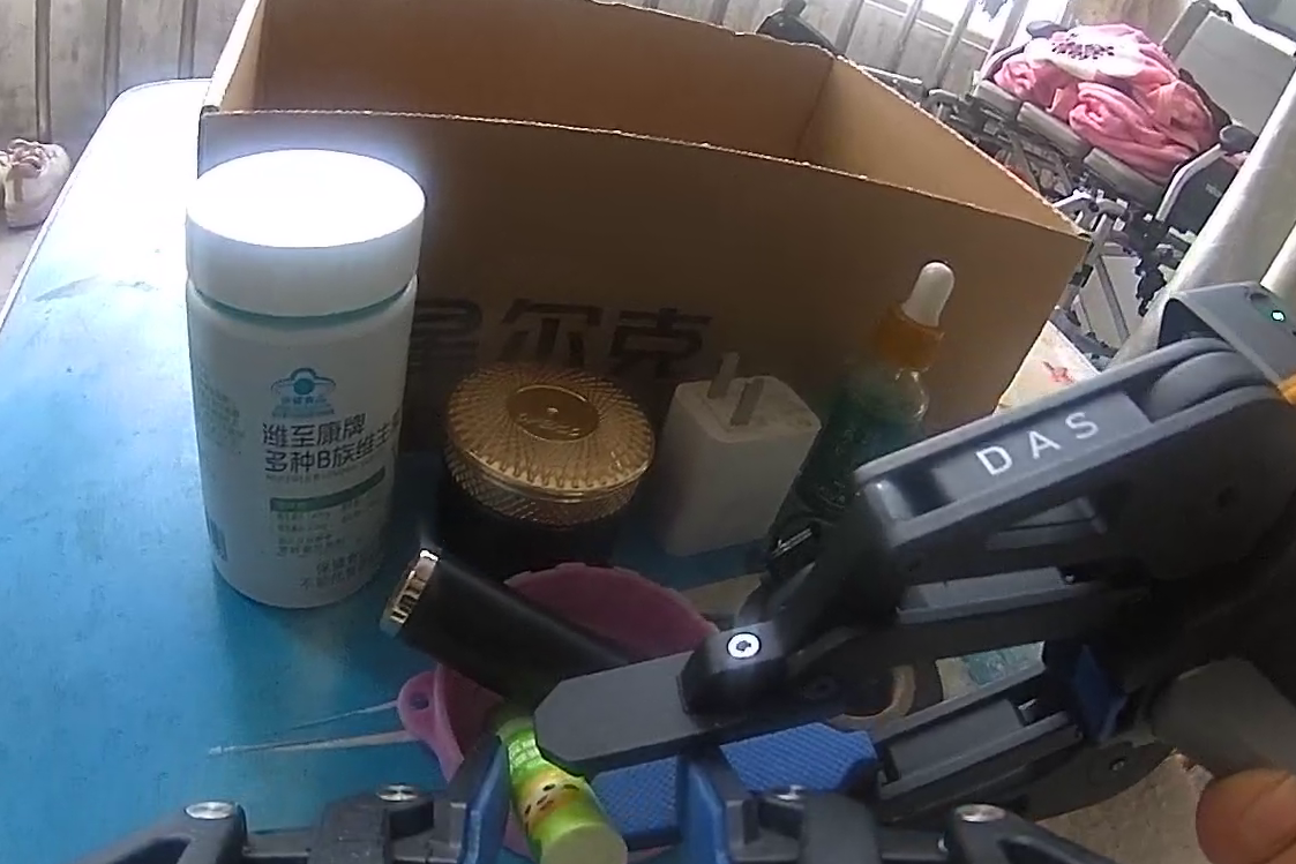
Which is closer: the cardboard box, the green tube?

green tube

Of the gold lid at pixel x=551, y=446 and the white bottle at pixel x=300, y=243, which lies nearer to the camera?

white bottle

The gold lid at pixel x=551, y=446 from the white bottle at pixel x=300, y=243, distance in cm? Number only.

9.1

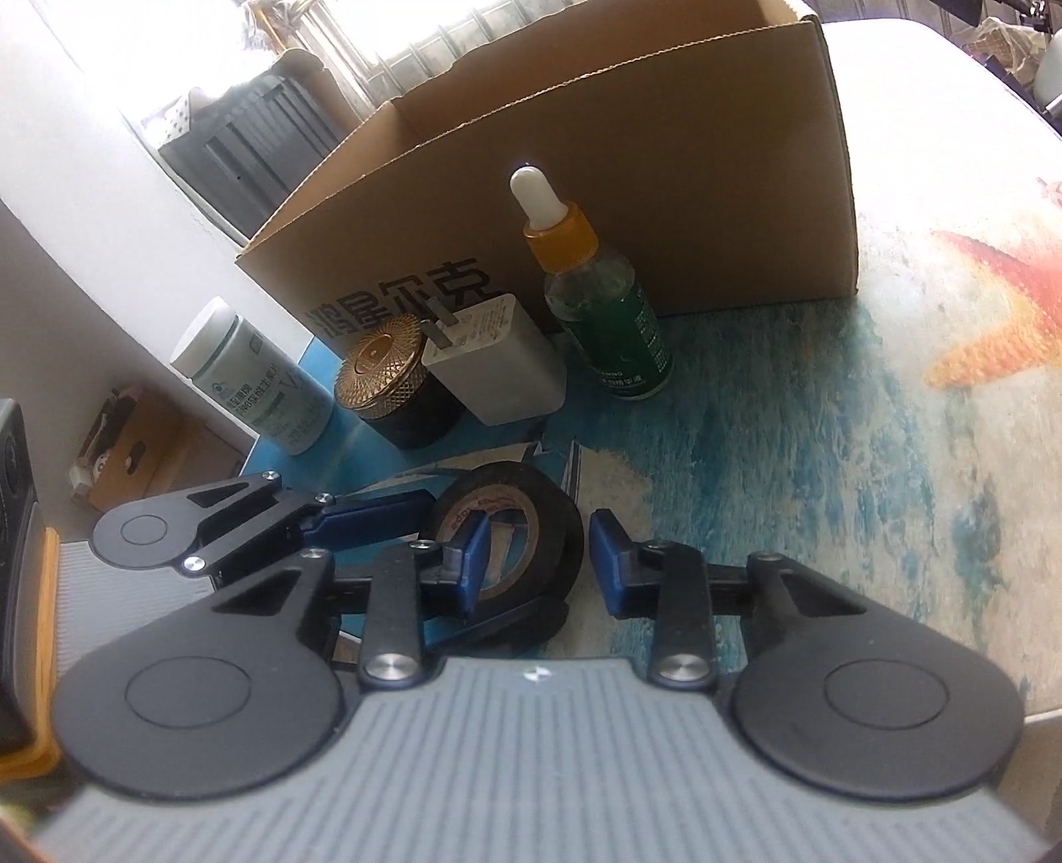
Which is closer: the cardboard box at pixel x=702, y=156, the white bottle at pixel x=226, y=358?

cardboard box

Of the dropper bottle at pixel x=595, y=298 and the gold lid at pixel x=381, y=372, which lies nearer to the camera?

dropper bottle

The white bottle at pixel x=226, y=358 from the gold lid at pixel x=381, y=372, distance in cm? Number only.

11.2

